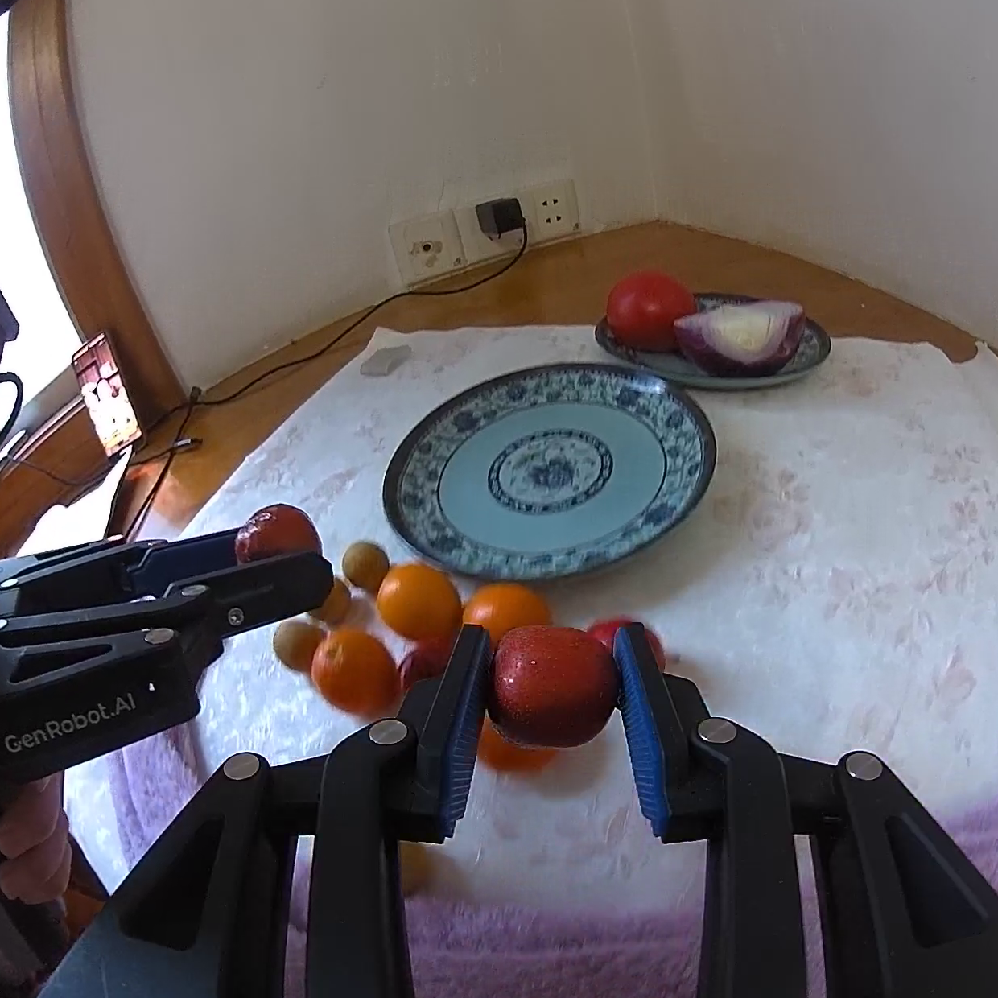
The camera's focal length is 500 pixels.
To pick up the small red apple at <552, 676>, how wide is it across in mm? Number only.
27

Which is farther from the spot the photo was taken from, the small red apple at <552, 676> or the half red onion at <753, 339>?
half red onion

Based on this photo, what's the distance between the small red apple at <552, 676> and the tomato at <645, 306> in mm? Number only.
284

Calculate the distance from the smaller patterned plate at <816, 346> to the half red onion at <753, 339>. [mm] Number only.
92

